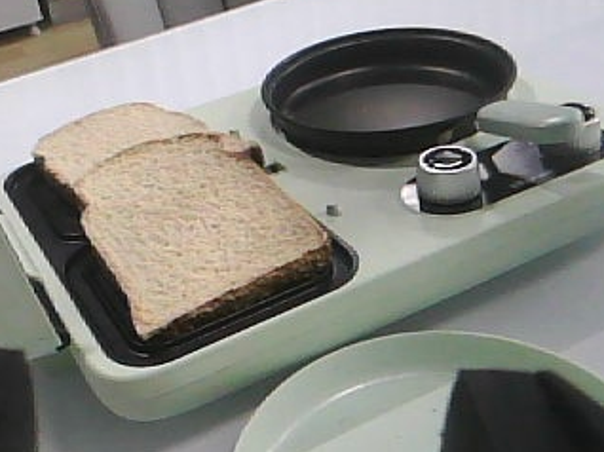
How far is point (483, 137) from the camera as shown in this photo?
56.4 centimetres

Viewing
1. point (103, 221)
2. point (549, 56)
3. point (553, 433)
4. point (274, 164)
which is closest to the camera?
point (553, 433)

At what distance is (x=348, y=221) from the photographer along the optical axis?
1.661 feet

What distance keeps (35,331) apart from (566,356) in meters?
0.270

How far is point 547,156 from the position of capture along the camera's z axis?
533mm

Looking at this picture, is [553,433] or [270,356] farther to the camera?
[270,356]

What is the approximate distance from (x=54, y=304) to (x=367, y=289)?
159 millimetres

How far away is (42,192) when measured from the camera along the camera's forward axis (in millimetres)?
574

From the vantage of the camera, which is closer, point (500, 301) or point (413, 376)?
point (413, 376)

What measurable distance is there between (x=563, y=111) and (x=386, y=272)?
0.432 ft

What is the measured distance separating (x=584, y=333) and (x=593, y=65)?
346 millimetres

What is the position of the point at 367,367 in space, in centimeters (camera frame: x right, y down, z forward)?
(3.2, 7.1, 47.1)

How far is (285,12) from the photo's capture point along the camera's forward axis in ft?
3.227

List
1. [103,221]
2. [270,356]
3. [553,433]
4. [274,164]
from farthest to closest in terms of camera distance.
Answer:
[274,164] → [103,221] → [270,356] → [553,433]

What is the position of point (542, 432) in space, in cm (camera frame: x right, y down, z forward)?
(2.5, 2.1, 9.9)

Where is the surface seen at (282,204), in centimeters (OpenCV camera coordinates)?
(-1.1, -1.2, 49.2)

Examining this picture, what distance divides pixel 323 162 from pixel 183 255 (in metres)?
0.133

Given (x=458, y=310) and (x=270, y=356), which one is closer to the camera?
(x=270, y=356)

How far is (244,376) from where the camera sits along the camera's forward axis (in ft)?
1.466

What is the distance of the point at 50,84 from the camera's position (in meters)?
0.882

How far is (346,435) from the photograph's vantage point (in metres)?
0.446

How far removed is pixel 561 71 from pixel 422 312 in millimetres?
337

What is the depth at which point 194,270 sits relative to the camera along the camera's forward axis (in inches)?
18.10
